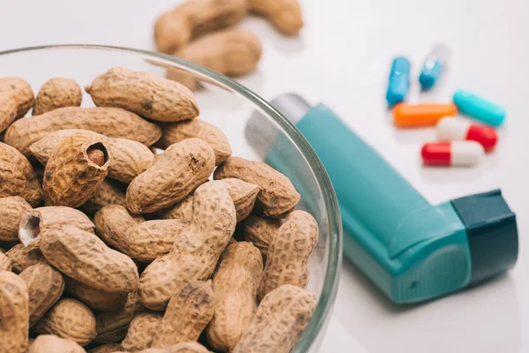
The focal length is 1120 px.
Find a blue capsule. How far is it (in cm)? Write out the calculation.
Position in the image: (479, 108)
Endpoints: (454, 95), (504, 119)
Size in the image = √((504 - 454)² + (119 - 95)²) = 55 px
True size ≈ 1.9 cm
Distance from the camera = focal length · true size / size in the image = 1120 · 1.9 / 55 = 38.7 cm
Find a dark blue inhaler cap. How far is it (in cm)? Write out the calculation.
Position in the image: (488, 233)
Endpoints: (481, 193), (495, 274)
Size in the image = √((495 - 481)² + (274 - 193)²) = 82 px
True size ≈ 2.4 cm
Distance from the camera = focal length · true size / size in the image = 1120 · 2.4 / 82 = 32.8 cm
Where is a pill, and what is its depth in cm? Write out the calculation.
Position in the image: (452, 153)
Endpoints: (420, 153), (484, 153)
Size in the image = 484 - 420 = 64 px
True size ≈ 2.1 cm
Distance from the camera = focal length · true size / size in the image = 1120 · 2.1 / 64 = 36.8 cm
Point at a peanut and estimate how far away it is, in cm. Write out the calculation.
Position in the image: (82, 121)
Endpoints: (8, 128), (154, 124)
Size in the image = √((154 - 8)² + (128 - 124)²) = 146 px
True size ≈ 3.8 cm
Distance from the camera = focal length · true size / size in the image = 1120 · 3.8 / 146 = 29.2 cm
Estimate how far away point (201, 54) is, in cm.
39.1
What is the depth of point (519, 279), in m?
0.344
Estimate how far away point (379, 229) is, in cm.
32.8
